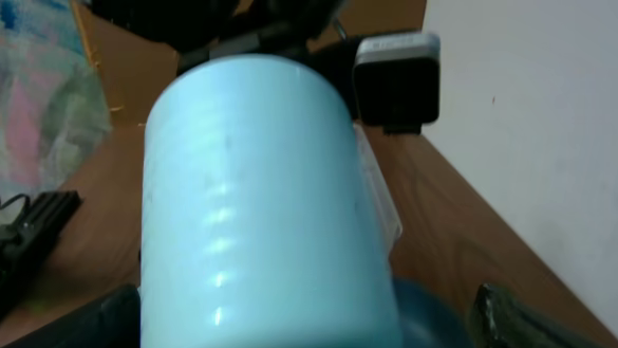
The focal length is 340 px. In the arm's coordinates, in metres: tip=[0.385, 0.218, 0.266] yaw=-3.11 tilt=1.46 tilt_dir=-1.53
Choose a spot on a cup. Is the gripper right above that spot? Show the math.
Cup: pixel (262, 212)
Going straight down, the gripper lands: below the image
Gap right in the image ~ -0.009 m
Gap up in the image ~ 0.004 m
Image right, in the arm's axes = (cos(yaw), sin(yaw)) = (cos(-3.11), sin(-3.11)) = (-1.000, -0.032)
Image up, in the arm's axes = (-sin(yaw), cos(yaw)) = (0.032, -1.000)
Move = gap right * image right + gap up * image up = -0.009 * (-1.000, -0.032) + 0.004 * (0.032, -1.000) = (0.009, -0.004) m
Goal = tip + move = (0.385, 0.218) + (0.009, -0.004) = (0.394, 0.214) m
Length of the move = sqrt(0.009**2 + (-0.004)**2) = 0.010 m
Lined up (within 0.02 m)? 0.010 < 0.02, so yes
